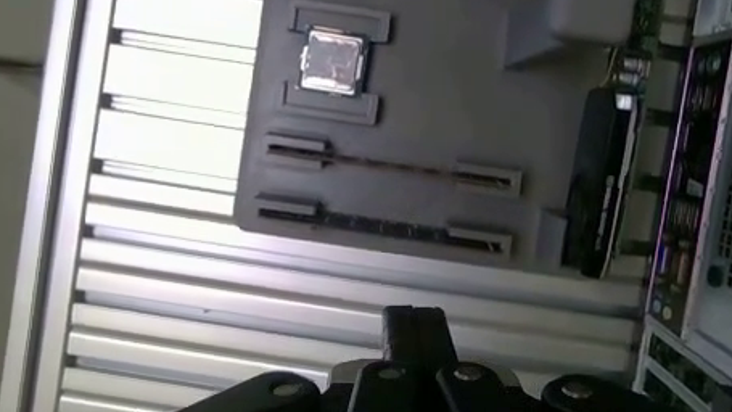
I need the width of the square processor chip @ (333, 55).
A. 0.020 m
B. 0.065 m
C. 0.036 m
C
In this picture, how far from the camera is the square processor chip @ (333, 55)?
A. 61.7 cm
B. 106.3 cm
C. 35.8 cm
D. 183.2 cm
C
